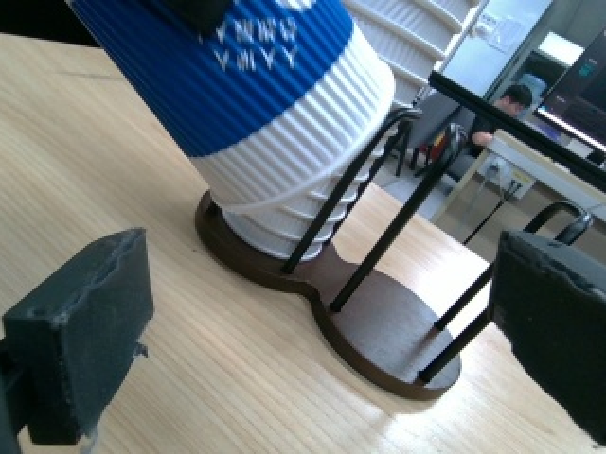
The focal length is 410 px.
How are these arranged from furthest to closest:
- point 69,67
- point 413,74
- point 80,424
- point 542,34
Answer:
point 542,34
point 69,67
point 413,74
point 80,424

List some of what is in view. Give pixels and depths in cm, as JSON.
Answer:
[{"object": "held cup", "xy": [266, 86], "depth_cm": 10.9}]

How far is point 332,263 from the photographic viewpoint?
0.295m

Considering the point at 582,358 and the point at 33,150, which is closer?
the point at 582,358

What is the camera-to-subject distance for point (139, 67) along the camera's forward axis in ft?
0.360

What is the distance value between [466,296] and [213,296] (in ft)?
0.557

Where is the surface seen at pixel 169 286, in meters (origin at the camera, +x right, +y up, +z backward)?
(-0.071, -0.032, -0.215)

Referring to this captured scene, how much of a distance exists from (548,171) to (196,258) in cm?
142.7

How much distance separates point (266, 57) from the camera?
10.6cm

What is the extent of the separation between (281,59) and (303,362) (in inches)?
6.34

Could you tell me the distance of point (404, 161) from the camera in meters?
3.713

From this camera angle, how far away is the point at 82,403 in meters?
0.064

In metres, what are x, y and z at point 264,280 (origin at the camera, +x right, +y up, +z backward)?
(-0.024, -0.033, -0.252)

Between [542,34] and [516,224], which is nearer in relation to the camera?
[516,224]

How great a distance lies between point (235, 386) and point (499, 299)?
0.132 meters

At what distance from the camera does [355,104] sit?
0.396 feet

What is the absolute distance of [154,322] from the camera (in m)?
0.192

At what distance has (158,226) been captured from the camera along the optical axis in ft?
0.826
